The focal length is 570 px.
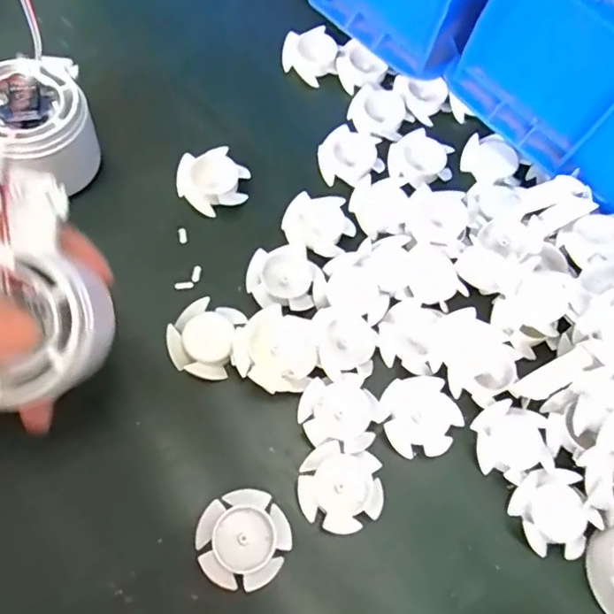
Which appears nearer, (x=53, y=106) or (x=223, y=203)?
(x=53, y=106)

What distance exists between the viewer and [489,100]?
35.1 centimetres

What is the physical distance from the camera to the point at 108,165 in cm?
33.1

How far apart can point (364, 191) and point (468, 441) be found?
157 millimetres

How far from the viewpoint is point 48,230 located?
219 mm

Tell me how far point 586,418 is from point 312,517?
0.481 feet

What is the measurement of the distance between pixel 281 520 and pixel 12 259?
162 mm

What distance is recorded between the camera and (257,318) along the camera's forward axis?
0.289 m

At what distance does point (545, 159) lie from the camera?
34.1 centimetres

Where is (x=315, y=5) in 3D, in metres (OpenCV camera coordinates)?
(0.006, -0.210, 0.395)

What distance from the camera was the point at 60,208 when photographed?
226 millimetres

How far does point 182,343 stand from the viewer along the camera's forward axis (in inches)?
11.32

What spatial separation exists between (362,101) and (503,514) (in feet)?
0.853

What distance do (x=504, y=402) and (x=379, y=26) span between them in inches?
10.23

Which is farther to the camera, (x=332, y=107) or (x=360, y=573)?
(x=332, y=107)

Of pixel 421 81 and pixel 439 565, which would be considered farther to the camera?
pixel 421 81

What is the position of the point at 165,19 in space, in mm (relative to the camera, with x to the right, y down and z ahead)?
(-99, -202, 398)

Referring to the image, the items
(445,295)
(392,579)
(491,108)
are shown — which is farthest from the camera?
(491,108)

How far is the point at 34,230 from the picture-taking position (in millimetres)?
214

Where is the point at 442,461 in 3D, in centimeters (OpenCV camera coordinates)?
(6.9, 7.9, 28.9)

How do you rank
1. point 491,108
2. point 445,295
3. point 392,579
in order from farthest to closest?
point 491,108
point 445,295
point 392,579

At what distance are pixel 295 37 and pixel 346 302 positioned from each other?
19.5 cm

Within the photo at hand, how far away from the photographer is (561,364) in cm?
29.1
